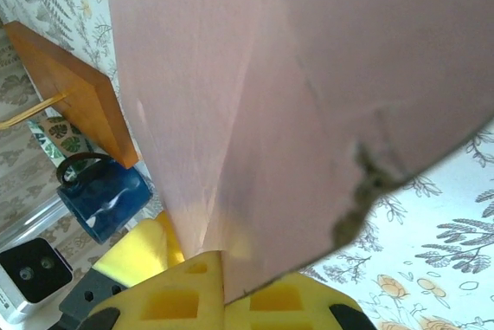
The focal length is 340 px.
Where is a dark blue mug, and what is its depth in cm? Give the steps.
Position in the image: (106, 193)
Endpoints: (74, 154), (127, 221)
Size in the image = sqrt((127 - 74)**2 + (221 - 154)**2) = 85 px
Real size ~ 10.5 cm
Distance from the camera = focal length * real size / size in the image = 340 * 10.5 / 85 = 42.0 cm
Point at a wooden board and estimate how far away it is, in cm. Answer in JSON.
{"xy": [89, 106], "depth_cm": 35.6}
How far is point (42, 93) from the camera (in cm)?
47.3
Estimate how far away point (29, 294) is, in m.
0.21
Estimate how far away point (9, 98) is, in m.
0.58
